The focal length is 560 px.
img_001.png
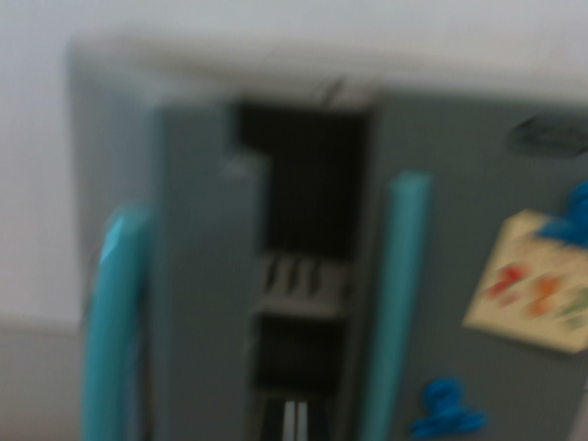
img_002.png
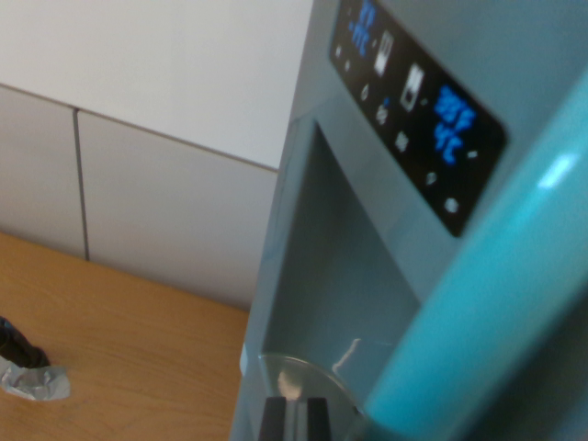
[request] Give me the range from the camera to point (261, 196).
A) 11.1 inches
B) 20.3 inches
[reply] B)
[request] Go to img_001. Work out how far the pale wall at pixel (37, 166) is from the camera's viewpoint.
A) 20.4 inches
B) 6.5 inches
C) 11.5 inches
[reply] A)
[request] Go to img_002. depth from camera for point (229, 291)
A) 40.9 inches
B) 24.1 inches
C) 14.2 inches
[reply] B)
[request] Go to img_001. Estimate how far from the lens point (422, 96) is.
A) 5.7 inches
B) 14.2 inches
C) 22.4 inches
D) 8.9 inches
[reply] D)
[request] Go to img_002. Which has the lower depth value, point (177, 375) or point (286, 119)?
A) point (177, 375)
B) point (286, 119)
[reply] B)
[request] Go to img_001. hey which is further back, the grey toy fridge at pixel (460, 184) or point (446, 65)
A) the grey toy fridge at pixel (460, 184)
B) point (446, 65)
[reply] B)
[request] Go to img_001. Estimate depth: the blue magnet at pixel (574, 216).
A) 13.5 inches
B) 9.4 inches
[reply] B)
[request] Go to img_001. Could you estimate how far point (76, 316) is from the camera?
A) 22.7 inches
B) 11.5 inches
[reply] A)
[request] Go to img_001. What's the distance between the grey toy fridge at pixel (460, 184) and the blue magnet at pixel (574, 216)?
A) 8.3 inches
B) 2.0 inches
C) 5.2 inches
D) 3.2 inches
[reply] B)
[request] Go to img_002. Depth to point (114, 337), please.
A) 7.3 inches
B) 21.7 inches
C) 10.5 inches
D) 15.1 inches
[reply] B)
